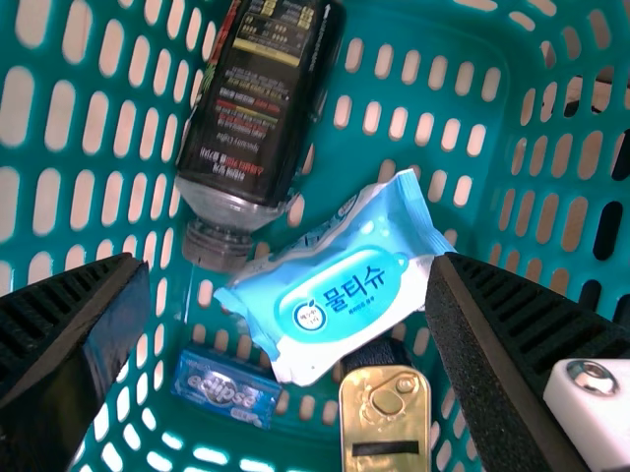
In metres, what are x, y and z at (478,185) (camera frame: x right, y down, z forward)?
(0.113, -0.031, 0.264)

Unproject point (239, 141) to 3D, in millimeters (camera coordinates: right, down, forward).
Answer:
(-39, -46, 199)

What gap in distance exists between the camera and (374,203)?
0.716 ft

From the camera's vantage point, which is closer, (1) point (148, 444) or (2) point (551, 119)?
(2) point (551, 119)

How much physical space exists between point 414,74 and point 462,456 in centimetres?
24.4

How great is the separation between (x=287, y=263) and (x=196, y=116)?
9.6 cm

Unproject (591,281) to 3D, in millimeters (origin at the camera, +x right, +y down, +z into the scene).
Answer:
(120, 23, 165)

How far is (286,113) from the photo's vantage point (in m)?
0.200

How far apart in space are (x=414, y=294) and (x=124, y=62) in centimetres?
18.8

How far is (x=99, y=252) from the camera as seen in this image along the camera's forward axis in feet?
0.607

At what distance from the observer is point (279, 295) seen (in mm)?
224

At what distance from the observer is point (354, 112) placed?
0.853 ft

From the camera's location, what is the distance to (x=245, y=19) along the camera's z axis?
194mm

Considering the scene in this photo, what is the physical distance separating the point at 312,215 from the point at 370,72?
4.12 inches

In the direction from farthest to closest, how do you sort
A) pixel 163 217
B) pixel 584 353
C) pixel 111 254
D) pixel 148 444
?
pixel 148 444
pixel 163 217
pixel 111 254
pixel 584 353

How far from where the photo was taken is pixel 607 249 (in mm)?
158

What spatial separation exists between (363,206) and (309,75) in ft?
0.256

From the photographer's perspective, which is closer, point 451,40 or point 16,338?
point 16,338

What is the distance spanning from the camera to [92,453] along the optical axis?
0.216 metres

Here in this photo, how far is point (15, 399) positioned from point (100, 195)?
13.3 centimetres

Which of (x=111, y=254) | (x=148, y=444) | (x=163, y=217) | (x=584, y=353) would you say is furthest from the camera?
(x=148, y=444)

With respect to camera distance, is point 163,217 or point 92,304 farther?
point 163,217

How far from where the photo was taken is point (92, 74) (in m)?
0.155
